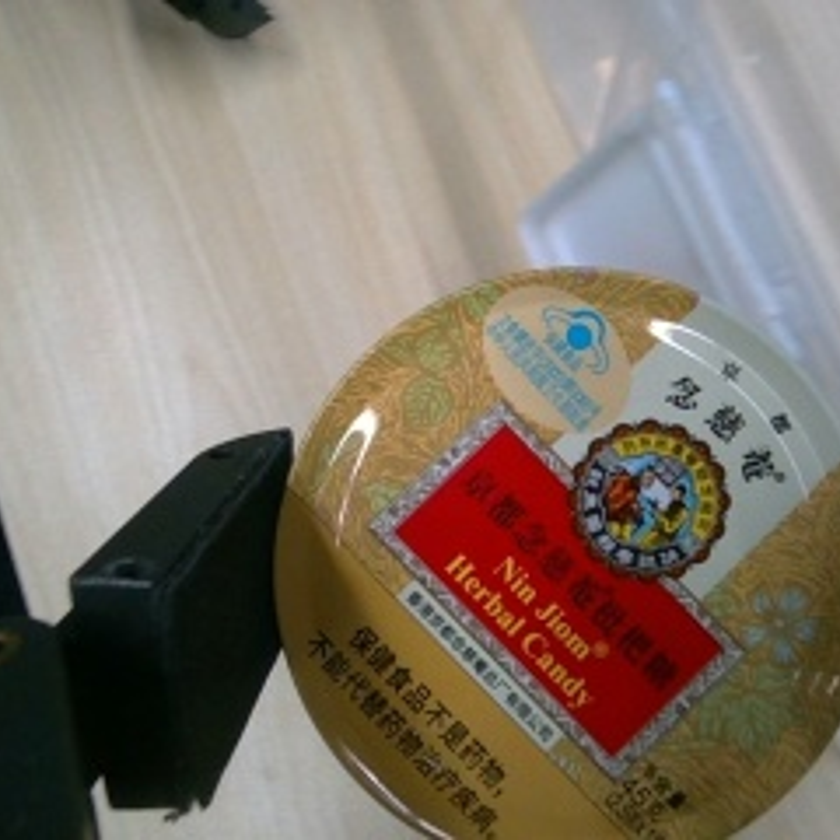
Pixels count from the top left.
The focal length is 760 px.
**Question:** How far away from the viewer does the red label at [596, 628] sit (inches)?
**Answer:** Roughly 3.0 inches

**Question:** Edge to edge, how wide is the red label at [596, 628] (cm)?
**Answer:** Roughly 1.2 centimetres

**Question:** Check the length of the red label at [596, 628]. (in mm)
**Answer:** Roughly 31 millimetres

